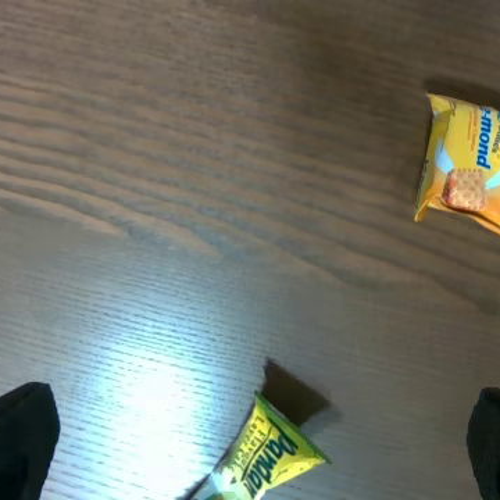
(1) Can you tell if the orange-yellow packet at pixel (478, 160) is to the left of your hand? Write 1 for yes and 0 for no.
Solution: 0
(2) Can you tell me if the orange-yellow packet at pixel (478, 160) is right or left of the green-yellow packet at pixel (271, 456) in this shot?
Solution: right
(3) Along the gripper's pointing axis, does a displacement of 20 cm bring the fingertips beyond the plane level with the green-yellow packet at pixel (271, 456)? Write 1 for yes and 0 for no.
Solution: 1
